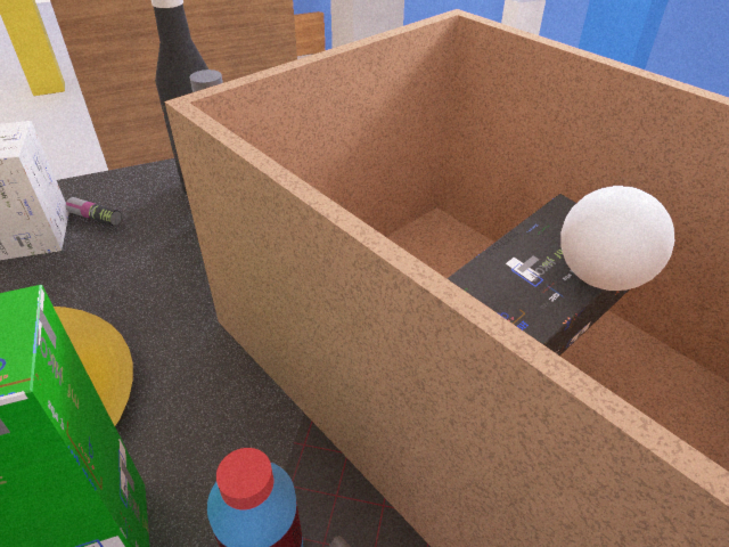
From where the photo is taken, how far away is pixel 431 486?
0.341 m

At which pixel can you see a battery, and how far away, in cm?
(93, 211), 64.2 cm

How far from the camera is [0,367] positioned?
0.242 metres

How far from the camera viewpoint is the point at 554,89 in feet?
1.593

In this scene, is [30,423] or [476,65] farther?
[476,65]

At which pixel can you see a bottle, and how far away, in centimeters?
(253,503), 30.8 centimeters

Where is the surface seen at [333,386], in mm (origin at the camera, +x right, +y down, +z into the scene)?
(-21, 78, 390)

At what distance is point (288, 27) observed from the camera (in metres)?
1.554

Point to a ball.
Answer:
[617, 238]

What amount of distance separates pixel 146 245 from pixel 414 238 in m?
0.293

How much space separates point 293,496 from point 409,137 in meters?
0.366

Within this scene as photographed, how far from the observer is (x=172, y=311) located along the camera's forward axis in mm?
548

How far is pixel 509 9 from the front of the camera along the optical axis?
8.565ft

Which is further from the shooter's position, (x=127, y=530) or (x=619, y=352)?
(x=619, y=352)

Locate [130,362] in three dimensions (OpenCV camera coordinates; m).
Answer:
(-0.199, 0.076, 0.483)

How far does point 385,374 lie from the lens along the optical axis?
0.321m

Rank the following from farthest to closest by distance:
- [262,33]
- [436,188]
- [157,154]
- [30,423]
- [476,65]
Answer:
[157,154], [262,33], [436,188], [476,65], [30,423]

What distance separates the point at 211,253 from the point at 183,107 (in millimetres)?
123

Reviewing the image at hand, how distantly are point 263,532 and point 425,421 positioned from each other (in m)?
0.110

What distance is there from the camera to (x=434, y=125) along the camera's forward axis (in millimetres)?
588
